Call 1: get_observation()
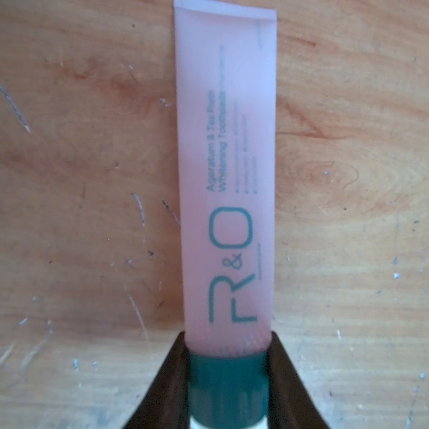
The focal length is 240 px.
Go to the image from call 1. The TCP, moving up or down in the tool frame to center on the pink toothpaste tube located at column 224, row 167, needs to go 6.0 cm up.
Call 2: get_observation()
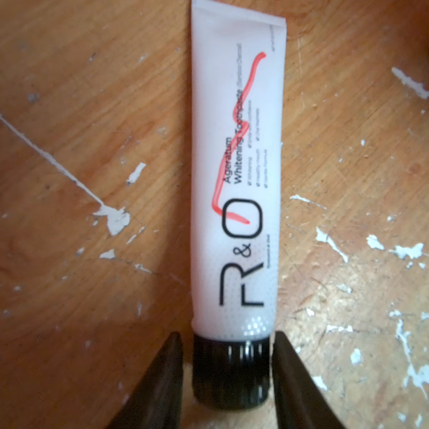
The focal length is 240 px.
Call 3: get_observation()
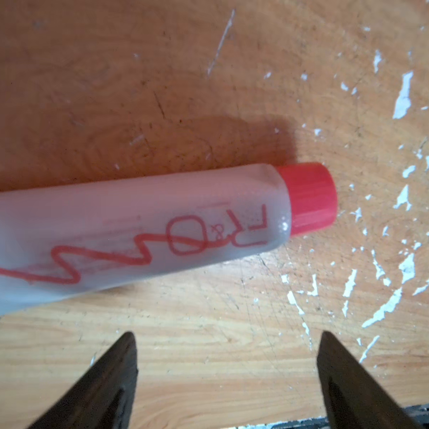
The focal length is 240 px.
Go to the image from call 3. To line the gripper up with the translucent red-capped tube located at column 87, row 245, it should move 4.2 cm left and 4.5 cm up.
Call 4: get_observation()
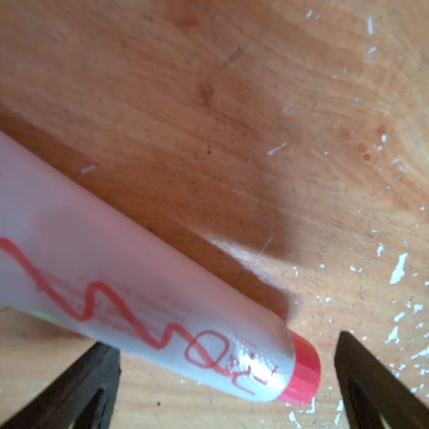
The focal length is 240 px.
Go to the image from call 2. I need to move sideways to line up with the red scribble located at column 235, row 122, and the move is 0.4 cm right.
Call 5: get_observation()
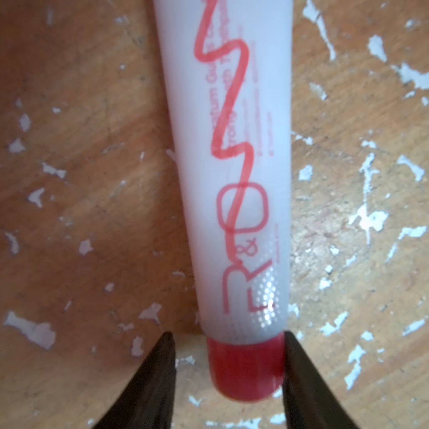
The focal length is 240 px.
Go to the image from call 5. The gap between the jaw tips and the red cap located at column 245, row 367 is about 1.6 cm.
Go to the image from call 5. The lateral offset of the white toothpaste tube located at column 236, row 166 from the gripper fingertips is 0.3 cm right.
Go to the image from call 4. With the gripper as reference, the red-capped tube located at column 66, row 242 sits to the left.
